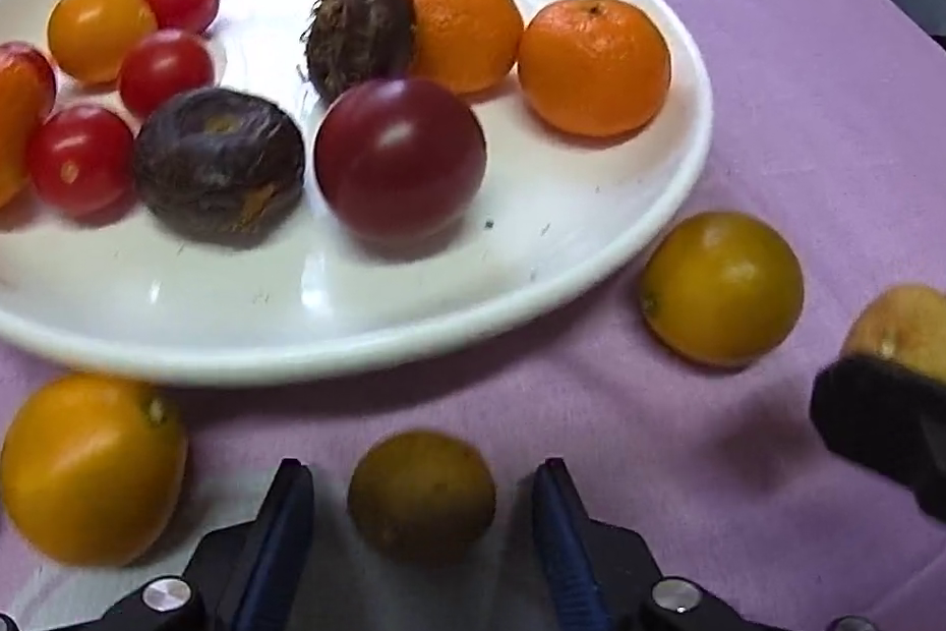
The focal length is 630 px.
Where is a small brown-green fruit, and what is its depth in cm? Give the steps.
Pixel: (420, 495)
Opposite edges: (347, 497), (495, 497)
Apparent size = 495 − 347 = 148 px
Physical size ≈ 2.7 cm
Depth = focal length × physical size ÷ apparent size = 630 × 2.7 ÷ 148 = 11.5 cm
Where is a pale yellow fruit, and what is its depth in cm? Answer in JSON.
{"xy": [904, 329], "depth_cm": 7.8}
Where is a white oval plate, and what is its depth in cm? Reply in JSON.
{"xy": [188, 304], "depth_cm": 13.9}
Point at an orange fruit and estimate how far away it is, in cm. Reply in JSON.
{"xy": [90, 467], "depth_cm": 9.1}
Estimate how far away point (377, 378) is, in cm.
14.0
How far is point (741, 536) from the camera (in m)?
0.12
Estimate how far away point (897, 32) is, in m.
0.27
